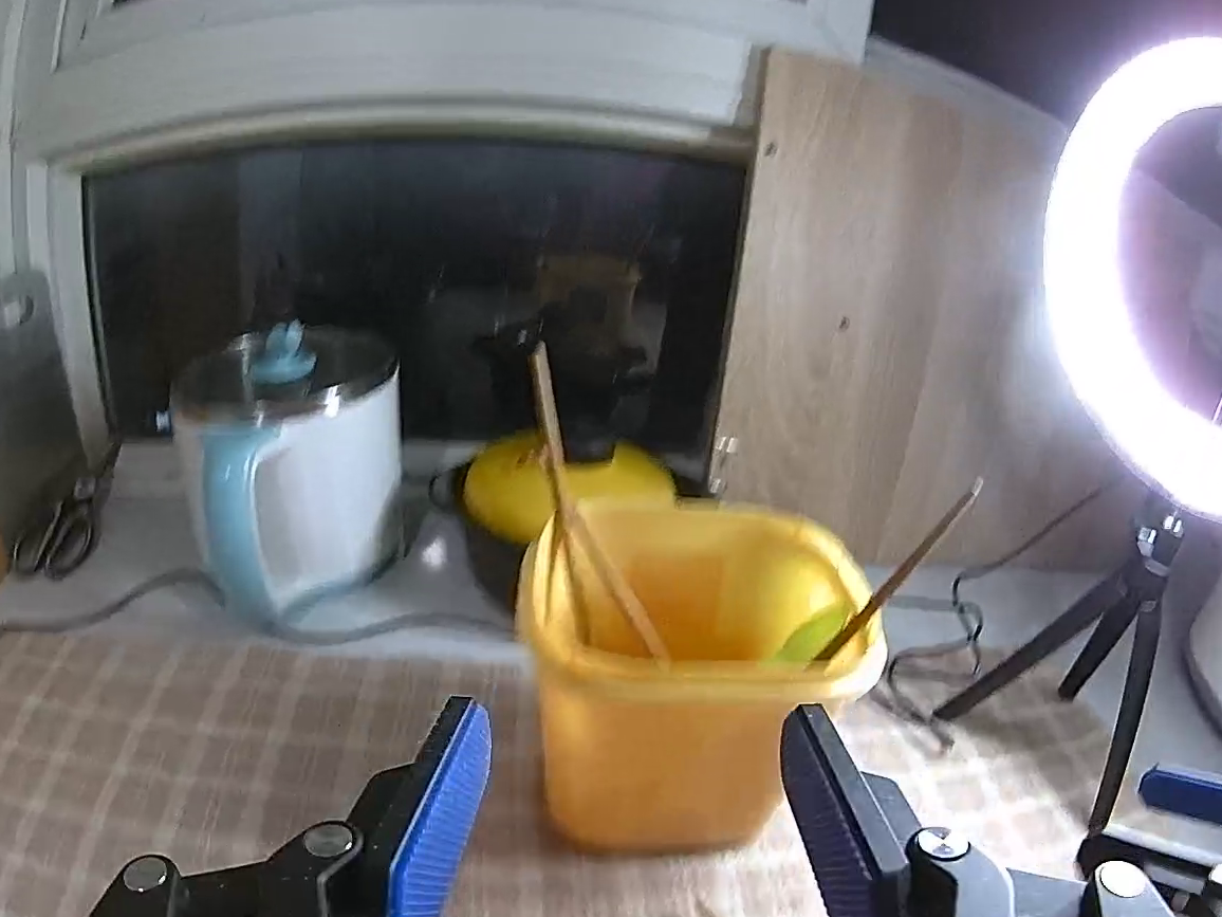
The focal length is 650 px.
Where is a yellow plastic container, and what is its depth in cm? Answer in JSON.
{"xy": [658, 737], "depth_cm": 24.0}
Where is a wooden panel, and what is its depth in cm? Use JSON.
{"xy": [883, 305], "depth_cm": 46.0}
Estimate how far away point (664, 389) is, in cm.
59.5
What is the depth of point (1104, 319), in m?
0.249
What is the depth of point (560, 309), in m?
0.541
